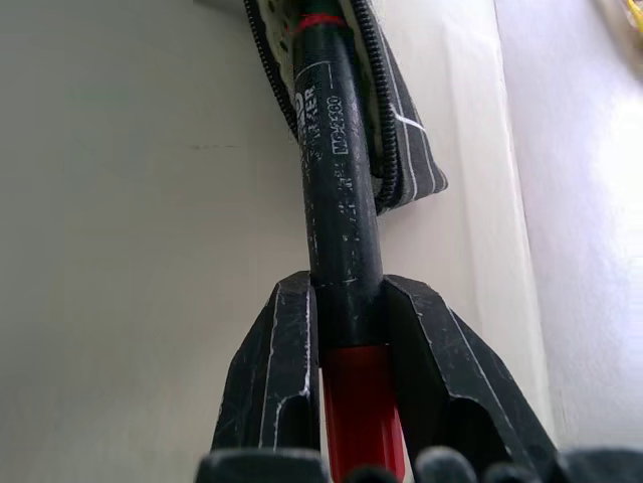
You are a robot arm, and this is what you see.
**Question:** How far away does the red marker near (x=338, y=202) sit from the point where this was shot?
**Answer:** 3.8 inches

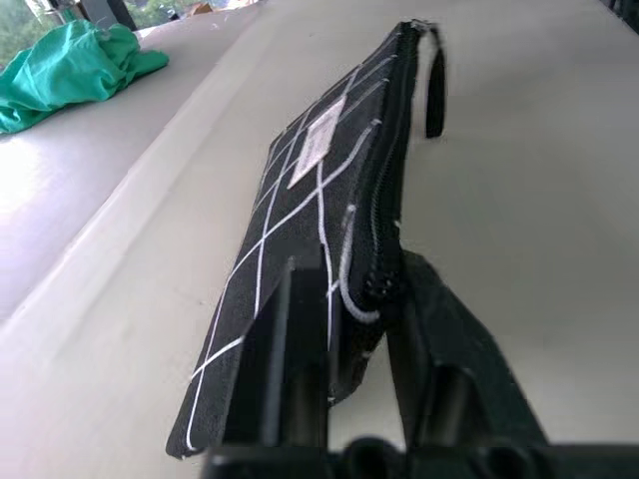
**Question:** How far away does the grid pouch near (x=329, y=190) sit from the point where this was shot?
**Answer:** 5.1 inches

